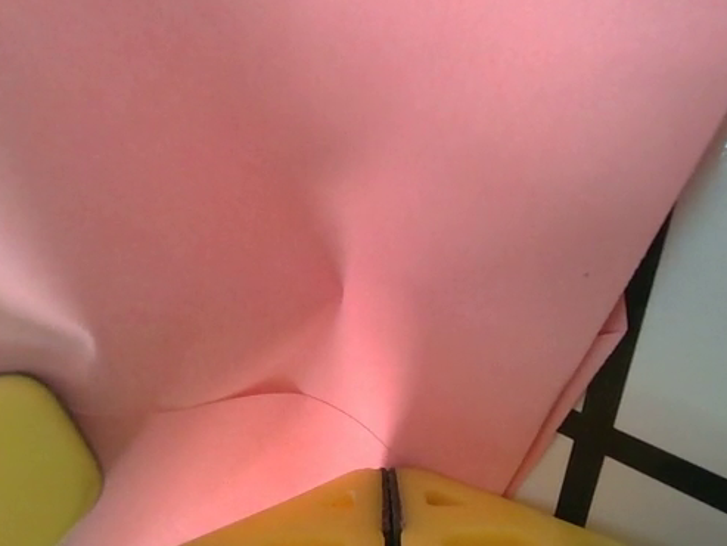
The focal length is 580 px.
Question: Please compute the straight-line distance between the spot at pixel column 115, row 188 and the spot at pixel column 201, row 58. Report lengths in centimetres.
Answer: 1.8

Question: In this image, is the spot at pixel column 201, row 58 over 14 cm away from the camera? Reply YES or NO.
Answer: NO

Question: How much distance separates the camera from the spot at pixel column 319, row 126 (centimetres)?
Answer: 7.0

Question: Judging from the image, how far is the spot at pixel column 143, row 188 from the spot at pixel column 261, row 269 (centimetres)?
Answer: 1.8

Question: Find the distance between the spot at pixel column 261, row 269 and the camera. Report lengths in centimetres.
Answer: 8.0

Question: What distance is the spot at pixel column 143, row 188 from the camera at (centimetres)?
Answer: 7.1

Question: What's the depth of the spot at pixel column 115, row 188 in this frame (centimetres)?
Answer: 7.0

